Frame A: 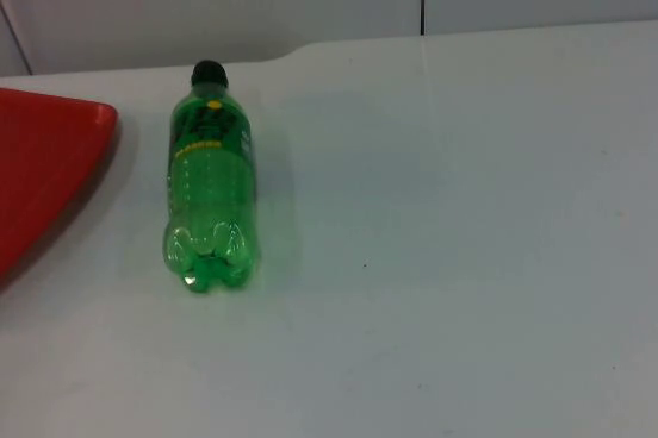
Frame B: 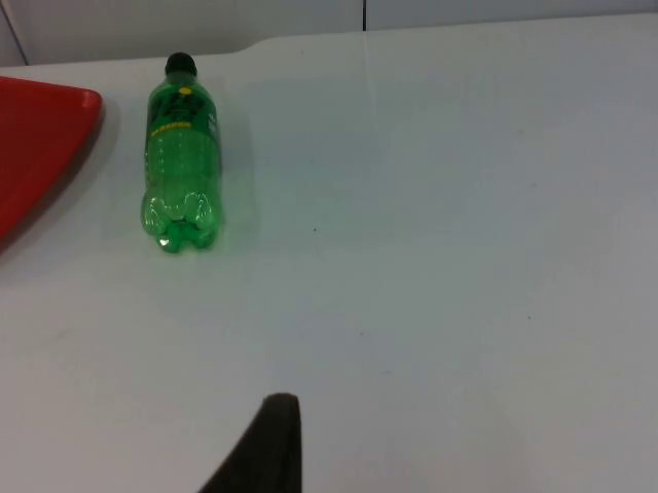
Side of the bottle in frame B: left.
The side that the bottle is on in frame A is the left.
